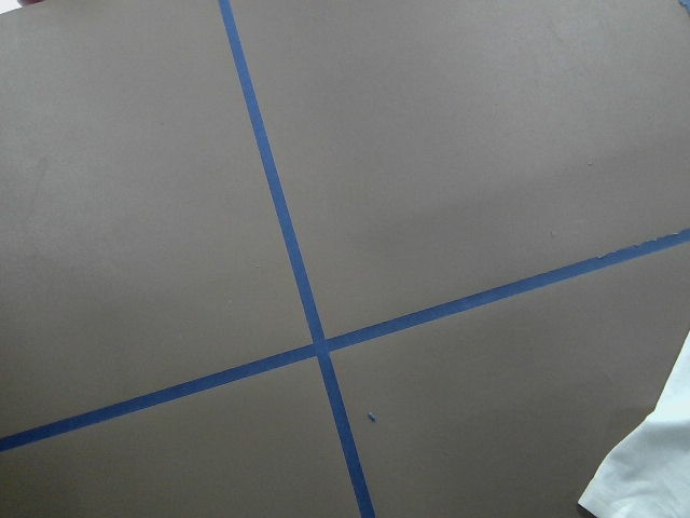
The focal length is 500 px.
which nearer the spot at pixel 569,32 or the spot at pixel 662,337: the spot at pixel 662,337
sensor-to-spot at pixel 71,377 distance: 0.397 metres
distance the spot at pixel 569,32 to the spot at pixel 258,348: 0.388 metres
